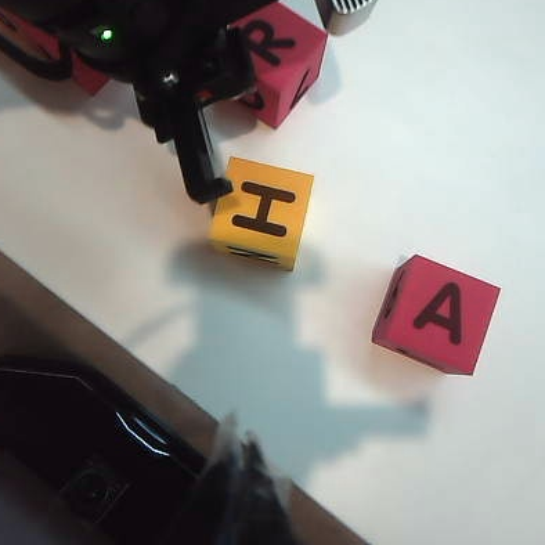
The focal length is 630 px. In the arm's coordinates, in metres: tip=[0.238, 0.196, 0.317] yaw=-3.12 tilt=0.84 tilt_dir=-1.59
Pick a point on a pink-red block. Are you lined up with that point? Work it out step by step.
Pink-red block: at (287, 47)
Where the gripper would land if lowered vertically: (265, 409)
Offset right in the picture ~ 0.006 m
Offset up in the picture ~ 0.207 m
Picture right, in the arm's axes = (cos(yaw), sin(yaw)) = (cos(-3.12), sin(-3.12)) = (-1.000, -0.022)
Picture up, in the arm's axes = (-sin(yaw), cos(yaw)) = (0.022, -1.000)
Move = offset right * picture right + offset up * picture up = 0.006 * (-1.000, -0.022) + 0.207 * (0.022, -1.000) = (-0.001, -0.207) m
Target = tip + move = (0.238, 0.196) + (-0.001, -0.207) = (0.237, -0.011) m
Distance to move = sqrt((-0.001)**2 + (-0.207)**2) = 0.207 m
Lined up (within 0.02 m)? 0.207 >= 0.02, so no
